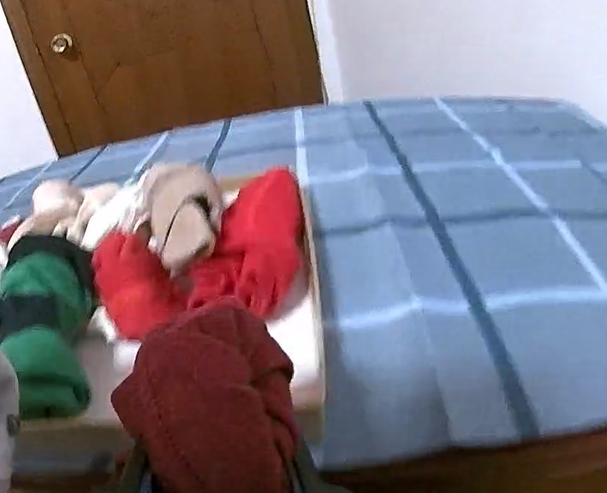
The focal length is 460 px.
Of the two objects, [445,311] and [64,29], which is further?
[64,29]

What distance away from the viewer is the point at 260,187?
0.325 metres

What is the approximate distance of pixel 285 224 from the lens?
0.924ft

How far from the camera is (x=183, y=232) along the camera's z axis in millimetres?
252

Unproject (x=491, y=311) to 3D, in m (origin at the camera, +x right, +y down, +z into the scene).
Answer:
(0.112, 0.034, 0.253)

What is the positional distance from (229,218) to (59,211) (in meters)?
0.144

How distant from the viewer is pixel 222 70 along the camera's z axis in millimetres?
1377

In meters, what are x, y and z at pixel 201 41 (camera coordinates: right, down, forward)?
(-0.285, -0.653, 1.308)

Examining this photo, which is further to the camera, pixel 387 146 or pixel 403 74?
pixel 403 74

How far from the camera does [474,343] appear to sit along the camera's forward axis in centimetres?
23.2

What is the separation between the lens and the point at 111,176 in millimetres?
550

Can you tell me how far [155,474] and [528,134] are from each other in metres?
0.554

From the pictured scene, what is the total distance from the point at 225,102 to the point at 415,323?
132.1 cm

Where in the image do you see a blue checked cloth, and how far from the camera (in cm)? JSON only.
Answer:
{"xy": [509, 236], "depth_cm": 32.2}

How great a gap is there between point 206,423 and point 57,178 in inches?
24.58

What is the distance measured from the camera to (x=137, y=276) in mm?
244

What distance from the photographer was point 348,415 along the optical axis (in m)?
0.205

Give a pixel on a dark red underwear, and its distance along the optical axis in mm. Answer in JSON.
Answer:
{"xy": [211, 407], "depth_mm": 91}

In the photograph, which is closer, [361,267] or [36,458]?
[36,458]
